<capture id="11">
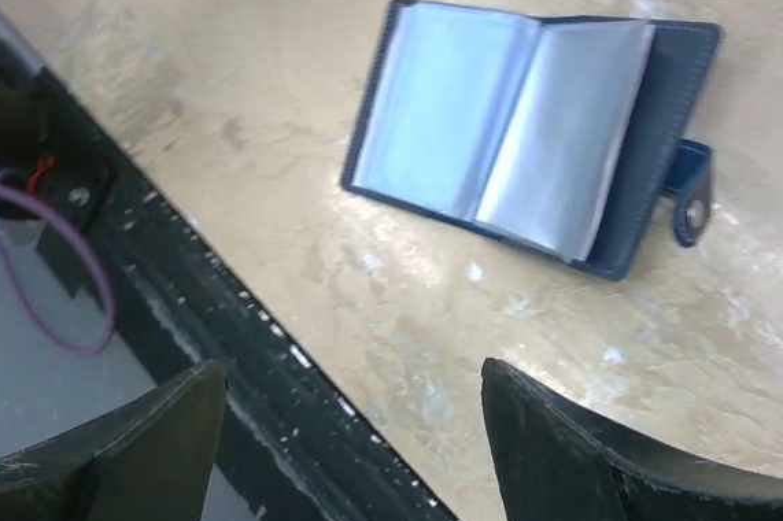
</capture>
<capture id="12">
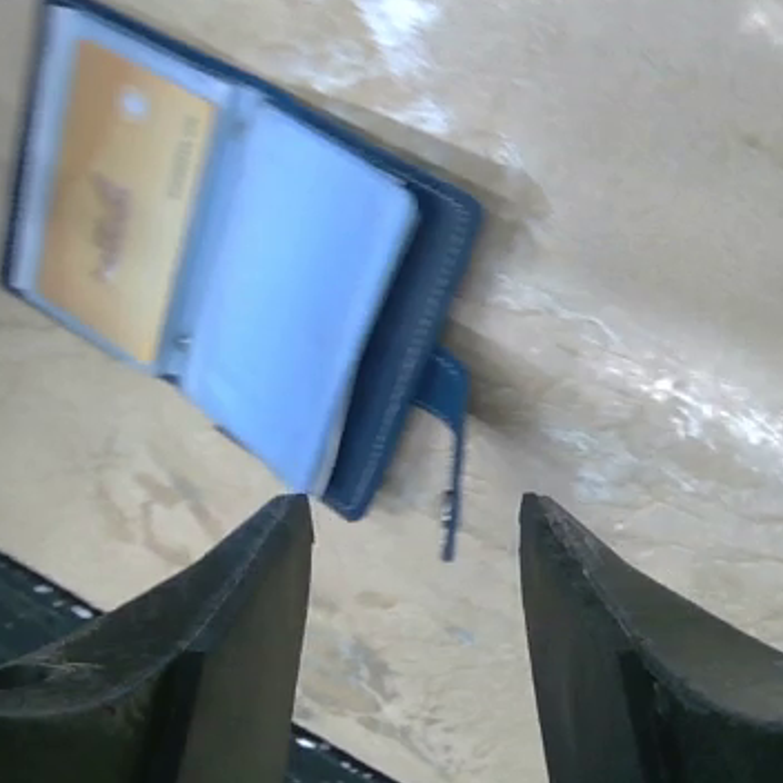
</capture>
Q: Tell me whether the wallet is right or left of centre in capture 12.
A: Left
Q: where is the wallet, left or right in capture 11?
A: Right
